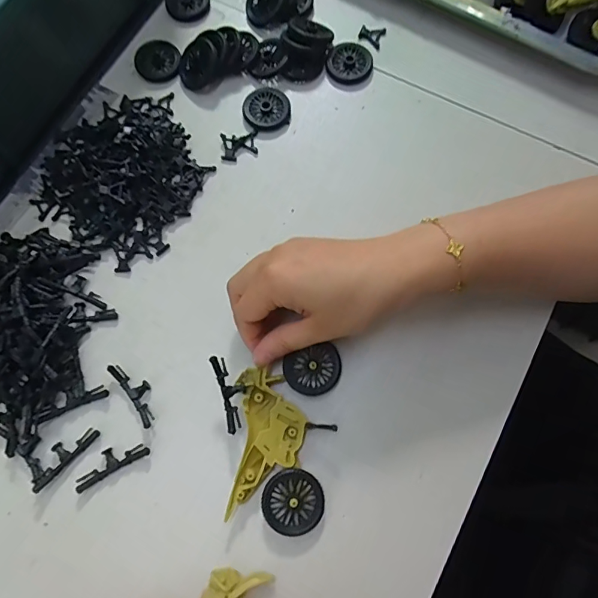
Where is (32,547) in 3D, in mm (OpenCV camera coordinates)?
(-165, 153, 276)

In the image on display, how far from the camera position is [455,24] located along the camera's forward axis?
0.360m

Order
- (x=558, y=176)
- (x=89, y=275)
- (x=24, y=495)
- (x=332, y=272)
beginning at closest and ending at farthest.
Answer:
(x=332, y=272) → (x=24, y=495) → (x=89, y=275) → (x=558, y=176)

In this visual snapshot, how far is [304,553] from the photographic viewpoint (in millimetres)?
273

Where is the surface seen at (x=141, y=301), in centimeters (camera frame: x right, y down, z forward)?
(-11.3, 0.2, 32.2)

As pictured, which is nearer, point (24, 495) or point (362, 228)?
point (24, 495)

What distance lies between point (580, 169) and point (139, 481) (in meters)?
0.393

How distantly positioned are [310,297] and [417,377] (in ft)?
0.335

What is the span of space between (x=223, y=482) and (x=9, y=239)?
22.8cm

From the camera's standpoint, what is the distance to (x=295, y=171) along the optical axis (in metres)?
0.352

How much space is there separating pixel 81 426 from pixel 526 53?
429mm

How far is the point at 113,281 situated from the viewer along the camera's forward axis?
1.065ft

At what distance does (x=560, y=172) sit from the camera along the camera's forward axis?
358 mm

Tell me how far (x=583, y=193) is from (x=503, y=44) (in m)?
0.168

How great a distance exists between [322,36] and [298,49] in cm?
2.6

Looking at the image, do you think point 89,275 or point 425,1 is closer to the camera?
point 89,275

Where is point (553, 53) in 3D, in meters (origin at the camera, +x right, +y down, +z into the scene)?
(0.193, -0.186, 0.339)

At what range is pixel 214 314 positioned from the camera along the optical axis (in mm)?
315

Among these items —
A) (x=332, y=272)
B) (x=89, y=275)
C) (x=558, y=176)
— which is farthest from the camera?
(x=558, y=176)

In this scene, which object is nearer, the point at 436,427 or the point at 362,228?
the point at 436,427

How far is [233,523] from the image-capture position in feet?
0.902

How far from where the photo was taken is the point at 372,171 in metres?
0.384

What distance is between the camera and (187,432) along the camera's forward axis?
294mm
